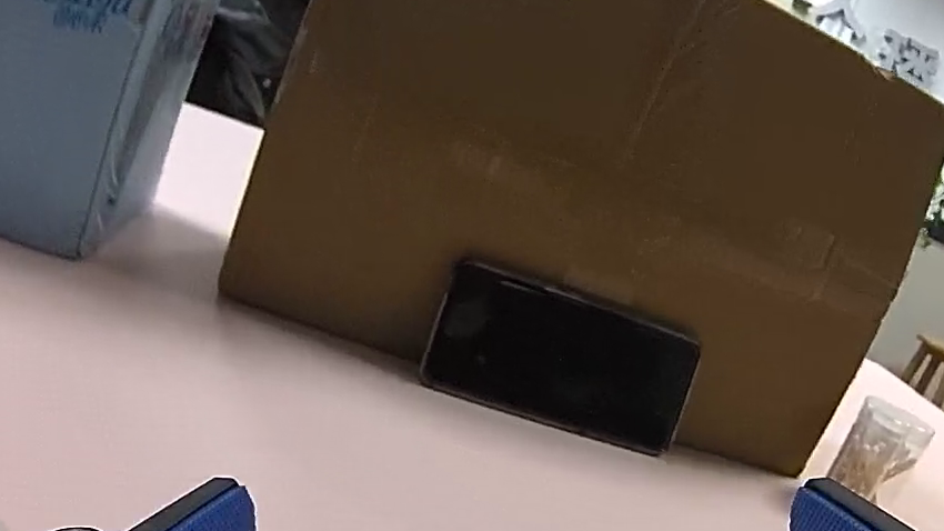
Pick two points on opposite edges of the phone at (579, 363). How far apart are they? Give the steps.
Actual span ≈ 16.7 cm
Edge pixels: (437, 318), (687, 398)
Span in pixels = √((687 − 437)² + (398 − 318)²) = 262 px
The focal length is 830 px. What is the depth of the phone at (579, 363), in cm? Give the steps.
Distance from the camera = focal length × actual span / span in pixels = 830 × 16.7 / 262 = 52.9 cm
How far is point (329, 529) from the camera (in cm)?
30.4
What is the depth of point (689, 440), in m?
0.556
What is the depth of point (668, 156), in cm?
49.7
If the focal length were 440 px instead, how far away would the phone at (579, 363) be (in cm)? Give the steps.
Distance from the camera = focal length × actual span / span in pixels = 440 × 16.7 / 262 = 28.0 cm
